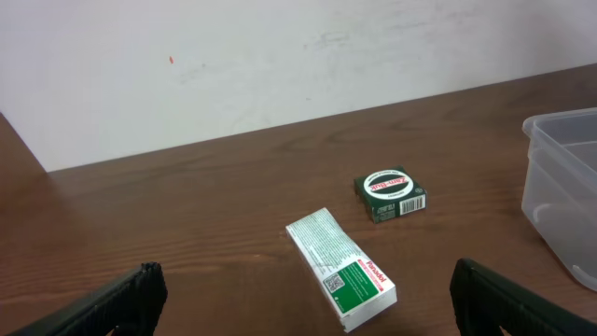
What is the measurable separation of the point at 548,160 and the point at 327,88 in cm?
39.7

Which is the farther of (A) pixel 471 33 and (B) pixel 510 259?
(A) pixel 471 33

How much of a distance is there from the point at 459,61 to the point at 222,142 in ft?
1.570

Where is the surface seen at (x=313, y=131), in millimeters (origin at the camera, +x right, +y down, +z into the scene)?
(25, -70, 567)

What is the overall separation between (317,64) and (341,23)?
0.080 metres

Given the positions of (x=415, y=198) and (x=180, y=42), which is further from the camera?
(x=180, y=42)

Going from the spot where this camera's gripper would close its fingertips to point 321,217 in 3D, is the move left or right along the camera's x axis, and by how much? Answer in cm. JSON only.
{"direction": "right", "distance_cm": 2.3}

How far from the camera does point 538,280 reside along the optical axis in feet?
0.811

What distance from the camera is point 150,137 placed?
24.46 inches

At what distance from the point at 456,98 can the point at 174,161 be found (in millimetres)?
545

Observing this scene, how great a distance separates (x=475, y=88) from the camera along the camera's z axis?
585 millimetres

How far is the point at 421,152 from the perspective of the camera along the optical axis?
438 millimetres

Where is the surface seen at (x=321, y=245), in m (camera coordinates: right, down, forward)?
(0.019, 0.073, 0.285)

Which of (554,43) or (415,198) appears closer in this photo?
(415,198)

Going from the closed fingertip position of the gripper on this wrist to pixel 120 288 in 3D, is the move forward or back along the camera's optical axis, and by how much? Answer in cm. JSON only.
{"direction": "back", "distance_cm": 2.1}

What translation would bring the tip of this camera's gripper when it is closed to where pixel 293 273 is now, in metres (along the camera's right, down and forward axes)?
(-0.006, 0.071, 0.208)

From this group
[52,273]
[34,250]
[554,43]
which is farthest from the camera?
[554,43]

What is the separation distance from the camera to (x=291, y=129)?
1.953ft

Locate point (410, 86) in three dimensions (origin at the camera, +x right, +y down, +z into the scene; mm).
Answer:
(213, -159, 583)

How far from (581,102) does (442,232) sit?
37.4 cm

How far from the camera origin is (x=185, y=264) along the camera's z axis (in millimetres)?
341

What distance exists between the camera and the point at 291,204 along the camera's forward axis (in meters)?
0.396

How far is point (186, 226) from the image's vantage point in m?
0.401

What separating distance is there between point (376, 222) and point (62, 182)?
0.613 m

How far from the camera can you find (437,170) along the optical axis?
397 mm

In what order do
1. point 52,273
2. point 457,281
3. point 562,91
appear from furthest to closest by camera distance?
point 562,91
point 52,273
point 457,281

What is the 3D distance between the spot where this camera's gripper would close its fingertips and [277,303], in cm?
20.4
